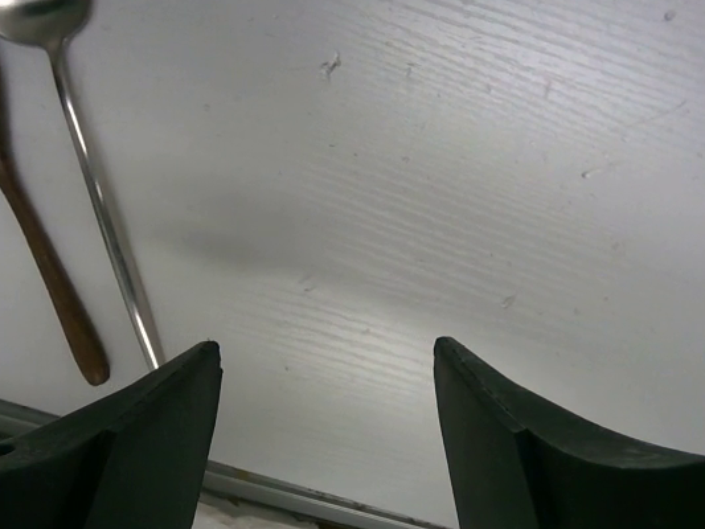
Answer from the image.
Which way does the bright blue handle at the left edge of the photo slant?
The handle is brown, not blue; it slants down to the right.

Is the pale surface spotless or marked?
Marked with small scuffs and specks

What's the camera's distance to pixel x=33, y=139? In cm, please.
20.6

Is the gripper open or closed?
Open

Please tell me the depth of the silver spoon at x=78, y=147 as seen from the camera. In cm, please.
20.6

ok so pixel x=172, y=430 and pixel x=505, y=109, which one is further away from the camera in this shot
pixel x=505, y=109

